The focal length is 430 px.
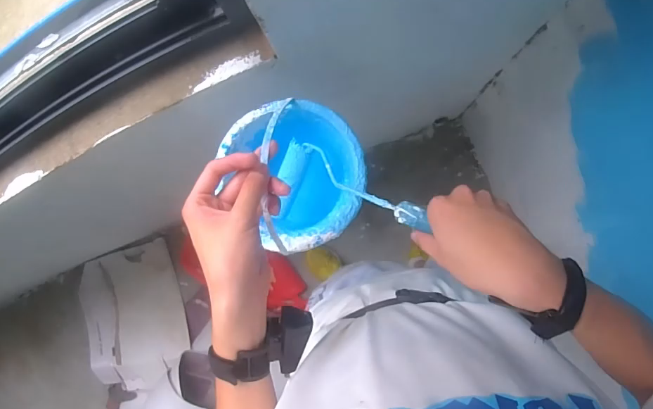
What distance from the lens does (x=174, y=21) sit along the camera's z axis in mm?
505

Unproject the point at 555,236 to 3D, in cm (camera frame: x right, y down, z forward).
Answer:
(68.3, 9.4, 116.1)

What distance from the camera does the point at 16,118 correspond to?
53.4 centimetres

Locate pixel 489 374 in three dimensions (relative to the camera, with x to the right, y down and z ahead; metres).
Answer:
(0.129, 0.137, 0.311)

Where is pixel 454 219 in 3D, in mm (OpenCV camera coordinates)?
(108, 13, 357)

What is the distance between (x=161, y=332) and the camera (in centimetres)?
173.4

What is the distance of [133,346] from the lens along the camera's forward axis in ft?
5.72

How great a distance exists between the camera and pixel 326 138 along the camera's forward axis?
53.7 cm

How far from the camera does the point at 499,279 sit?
0.32m

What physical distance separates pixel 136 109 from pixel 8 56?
0.31m

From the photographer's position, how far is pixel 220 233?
1.181ft

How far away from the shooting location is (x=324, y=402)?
32.4 cm

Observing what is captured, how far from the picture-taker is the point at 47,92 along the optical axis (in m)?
0.53
